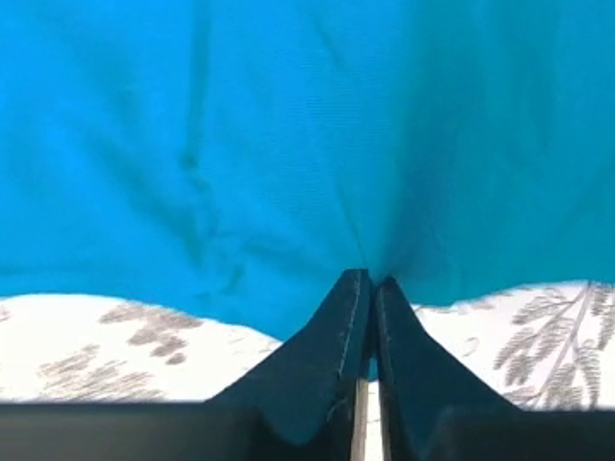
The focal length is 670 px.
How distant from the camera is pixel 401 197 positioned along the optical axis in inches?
7.06

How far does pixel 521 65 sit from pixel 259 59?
66mm

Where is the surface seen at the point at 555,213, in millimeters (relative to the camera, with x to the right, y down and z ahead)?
(68, -5, 178)

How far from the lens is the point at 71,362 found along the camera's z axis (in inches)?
9.34

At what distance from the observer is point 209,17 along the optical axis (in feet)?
0.56

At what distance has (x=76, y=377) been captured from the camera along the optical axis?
24.0 cm

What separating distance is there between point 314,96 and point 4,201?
0.323 ft

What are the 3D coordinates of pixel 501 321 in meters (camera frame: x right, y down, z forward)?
(0.059, 0.028, 0.201)

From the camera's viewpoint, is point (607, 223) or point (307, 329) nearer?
point (307, 329)

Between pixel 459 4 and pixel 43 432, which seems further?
pixel 459 4

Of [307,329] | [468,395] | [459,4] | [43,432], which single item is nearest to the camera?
[43,432]

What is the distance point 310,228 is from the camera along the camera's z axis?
0.19 meters

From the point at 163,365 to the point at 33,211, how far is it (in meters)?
0.07

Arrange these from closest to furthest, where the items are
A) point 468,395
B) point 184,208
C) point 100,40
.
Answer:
1. point 468,395
2. point 100,40
3. point 184,208

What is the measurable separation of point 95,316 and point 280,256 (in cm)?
7.0

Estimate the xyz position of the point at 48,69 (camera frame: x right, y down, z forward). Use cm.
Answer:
(-6.8, -4.3, 18.3)

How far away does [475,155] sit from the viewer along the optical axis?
0.562ft

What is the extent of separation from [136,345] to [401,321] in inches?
5.55

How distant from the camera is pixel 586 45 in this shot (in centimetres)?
15.4

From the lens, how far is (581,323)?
197 mm

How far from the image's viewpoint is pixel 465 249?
18.4 cm

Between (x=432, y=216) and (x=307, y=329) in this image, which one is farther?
(x=432, y=216)

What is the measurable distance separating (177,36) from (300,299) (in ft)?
0.27
